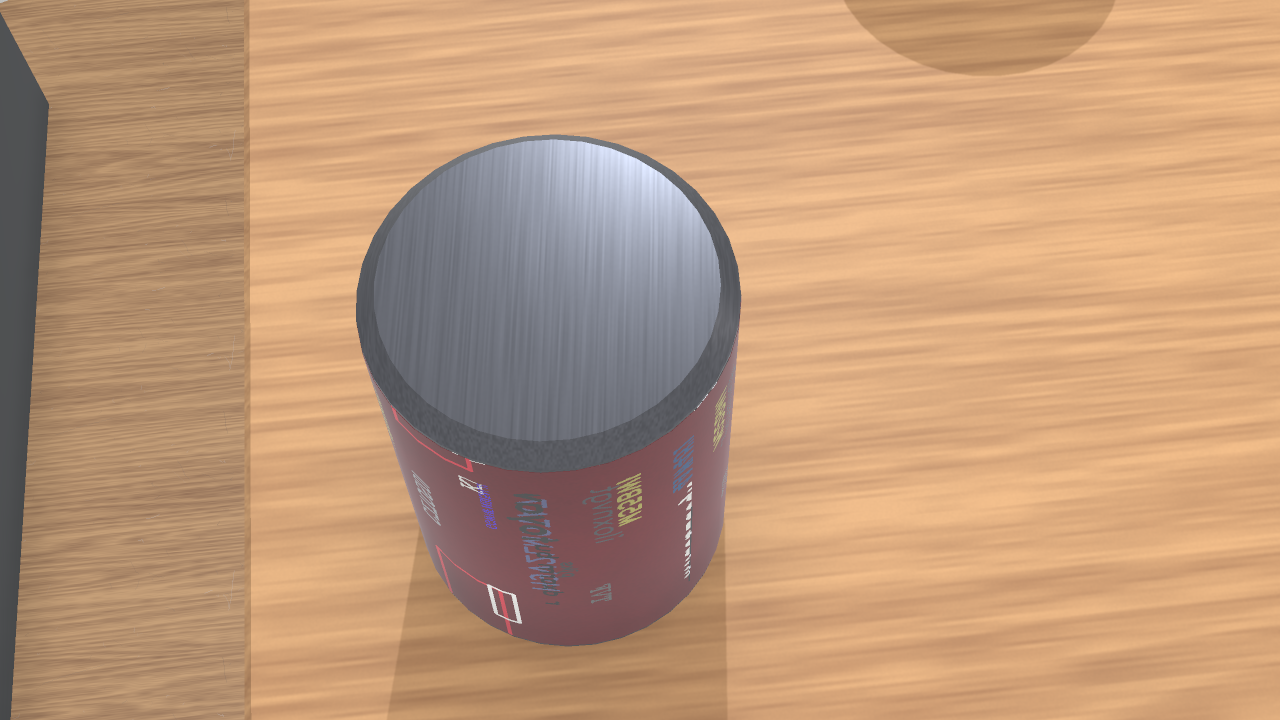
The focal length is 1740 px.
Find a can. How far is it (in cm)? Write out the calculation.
Pixel: (557, 380)
Endpoints: (393, 444), (738, 330)
Size in the image = sqrt((738 - 393)^2 + (444 - 330)^2) = 363 px
Physical size ≈ 7.1 cm
Depth = focal length * physical size / size in the image = 1740 * 7.1 / 363 = 34.0 cm
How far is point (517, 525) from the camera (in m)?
0.34
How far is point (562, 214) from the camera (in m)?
0.34
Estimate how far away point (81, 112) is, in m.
1.42
